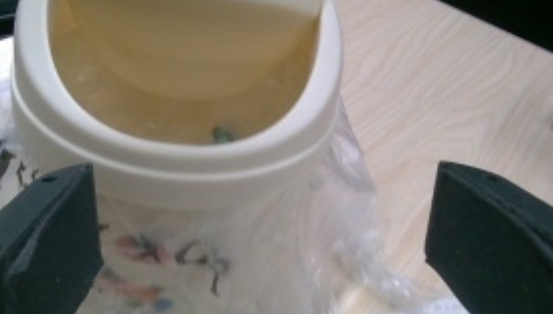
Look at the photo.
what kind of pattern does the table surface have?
light wood grain
The bag at (357, 260) and the spot at (173, 116): which is further from the camera?
bag at (357, 260)
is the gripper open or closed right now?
The gripper is open, with its two fingers wide apart.
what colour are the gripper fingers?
dark grey, nearly black
Depth of the bin at (177, 161) from the viewer in centimetres? Number only.
13.4
